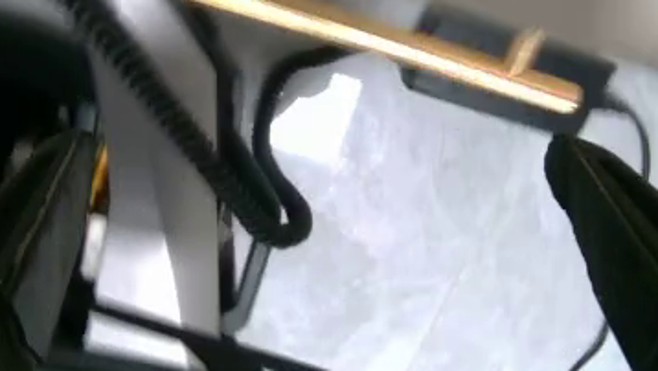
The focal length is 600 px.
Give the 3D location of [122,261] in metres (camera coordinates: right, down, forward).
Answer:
(-0.169, 0.063, 0.484)

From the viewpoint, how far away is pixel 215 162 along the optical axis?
0.439m

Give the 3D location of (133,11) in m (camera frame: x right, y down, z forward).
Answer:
(-0.126, -0.112, 0.376)

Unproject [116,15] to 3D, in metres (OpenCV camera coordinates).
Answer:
(-0.137, -0.110, 0.376)

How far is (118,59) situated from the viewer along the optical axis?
39.0cm

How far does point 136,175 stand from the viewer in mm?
453

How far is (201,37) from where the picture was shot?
0.406 metres

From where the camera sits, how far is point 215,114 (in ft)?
1.413

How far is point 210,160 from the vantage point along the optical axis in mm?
437

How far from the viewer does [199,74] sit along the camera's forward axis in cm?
41.1

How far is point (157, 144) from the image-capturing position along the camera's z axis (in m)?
0.439

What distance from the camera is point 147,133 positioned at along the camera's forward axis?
0.432 m
